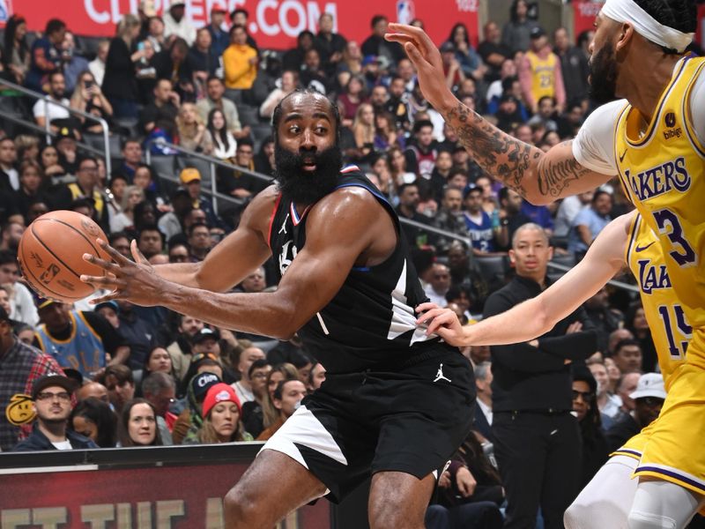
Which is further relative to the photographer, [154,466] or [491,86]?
[491,86]

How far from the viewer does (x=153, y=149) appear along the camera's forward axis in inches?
461

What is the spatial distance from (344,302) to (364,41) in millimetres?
11509

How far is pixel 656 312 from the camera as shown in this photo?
3.41 meters

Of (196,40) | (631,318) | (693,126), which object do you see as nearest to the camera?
(693,126)

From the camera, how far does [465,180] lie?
1267 centimetres

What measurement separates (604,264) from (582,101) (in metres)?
12.3

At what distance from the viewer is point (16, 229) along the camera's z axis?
29.0ft

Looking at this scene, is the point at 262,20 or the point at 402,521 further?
the point at 262,20

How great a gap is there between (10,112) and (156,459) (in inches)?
285

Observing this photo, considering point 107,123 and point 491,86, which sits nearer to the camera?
point 107,123

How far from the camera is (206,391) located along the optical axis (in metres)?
7.32

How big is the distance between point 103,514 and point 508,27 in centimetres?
1314

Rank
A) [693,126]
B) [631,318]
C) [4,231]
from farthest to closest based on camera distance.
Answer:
1. [631,318]
2. [4,231]
3. [693,126]

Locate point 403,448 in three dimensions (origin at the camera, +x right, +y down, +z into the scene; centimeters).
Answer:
(19, 70, 403)

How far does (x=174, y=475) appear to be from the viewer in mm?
5156

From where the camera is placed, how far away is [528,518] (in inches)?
247

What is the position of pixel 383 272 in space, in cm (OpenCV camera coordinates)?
(13, 3, 425)

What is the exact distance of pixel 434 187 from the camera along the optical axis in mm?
12617

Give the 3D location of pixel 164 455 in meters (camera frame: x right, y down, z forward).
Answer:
(-0.92, 0.93, 5.14)

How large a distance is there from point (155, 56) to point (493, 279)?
490 centimetres

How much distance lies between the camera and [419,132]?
524 inches

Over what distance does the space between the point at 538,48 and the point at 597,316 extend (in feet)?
20.9
